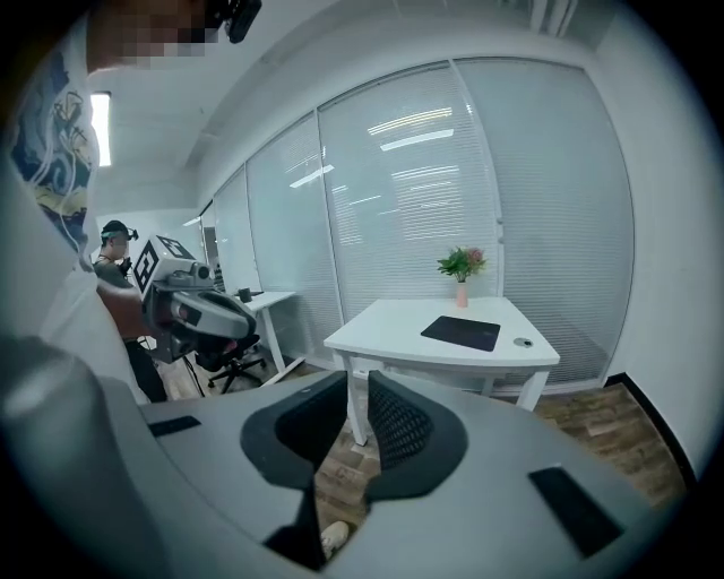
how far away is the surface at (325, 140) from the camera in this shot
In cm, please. 113.1cm
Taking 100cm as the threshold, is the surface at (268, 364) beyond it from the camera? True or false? True
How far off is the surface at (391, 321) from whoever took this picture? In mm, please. 800mm
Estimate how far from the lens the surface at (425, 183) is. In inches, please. 36.0in
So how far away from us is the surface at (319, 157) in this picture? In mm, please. 1188mm
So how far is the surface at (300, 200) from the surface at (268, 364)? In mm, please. 1826mm
